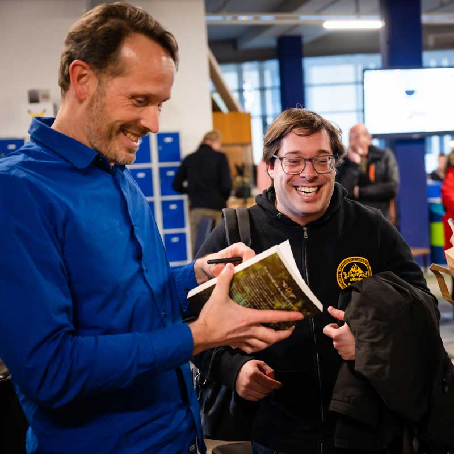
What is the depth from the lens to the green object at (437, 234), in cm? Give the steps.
Edge pixels: (436, 221), (437, 246)
Real span parallel to the image plane ~ 38.7 cm
Span in the image = sqrt((437 - 436)**2 + (246 - 221)**2) = 25 px
Focal length ~ 550 px
Distance from the camera = focal length * real span / span in the image = 550 * 38.7 / 25 = 851.4 cm
